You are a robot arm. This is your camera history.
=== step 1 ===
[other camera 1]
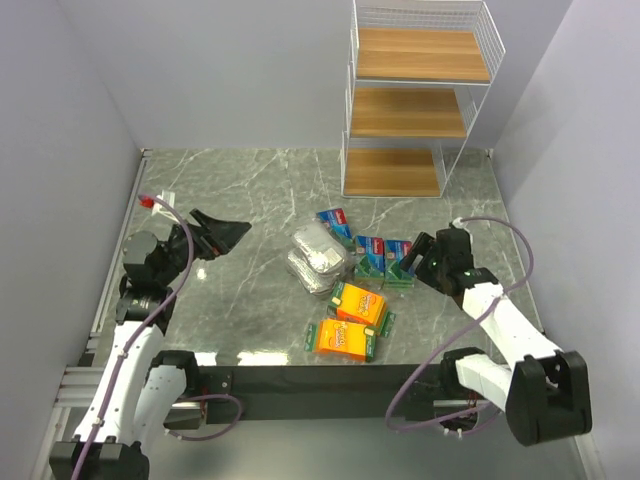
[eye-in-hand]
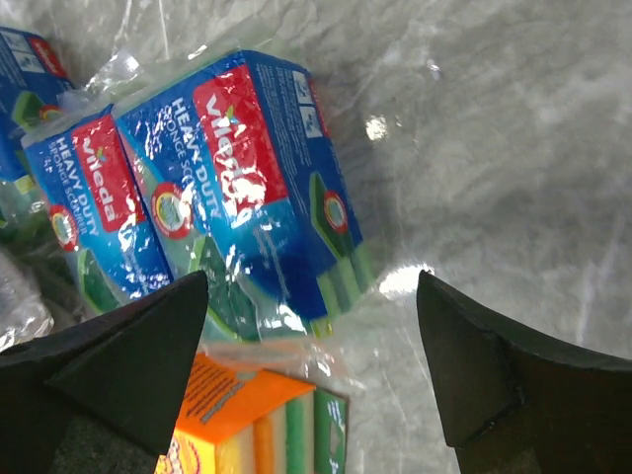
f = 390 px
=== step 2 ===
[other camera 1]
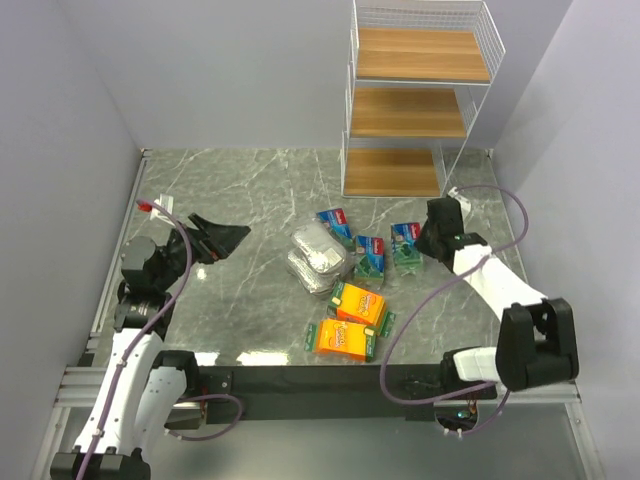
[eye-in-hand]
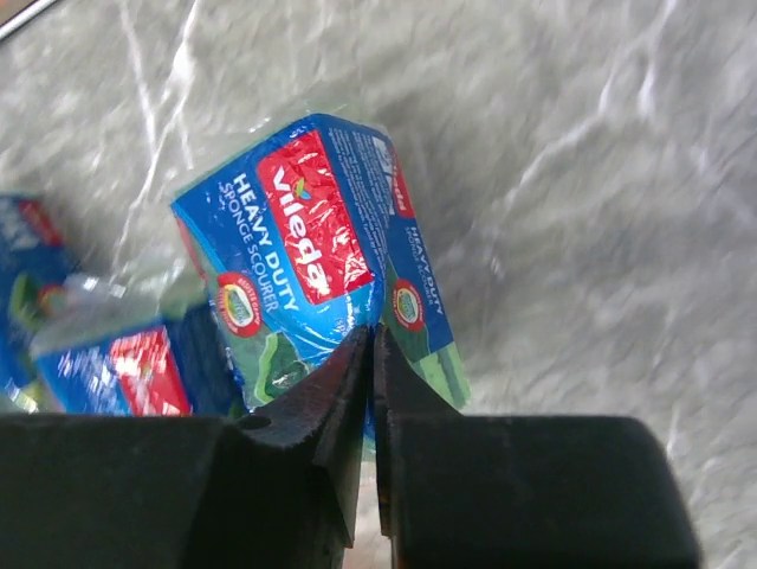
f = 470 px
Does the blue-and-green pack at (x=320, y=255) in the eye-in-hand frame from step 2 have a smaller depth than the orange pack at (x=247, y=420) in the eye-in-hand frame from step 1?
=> Yes
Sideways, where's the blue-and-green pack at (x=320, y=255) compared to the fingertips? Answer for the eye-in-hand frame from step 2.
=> Left by 17 mm
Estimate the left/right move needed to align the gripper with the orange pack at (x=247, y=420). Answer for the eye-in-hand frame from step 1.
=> Left by 36 mm
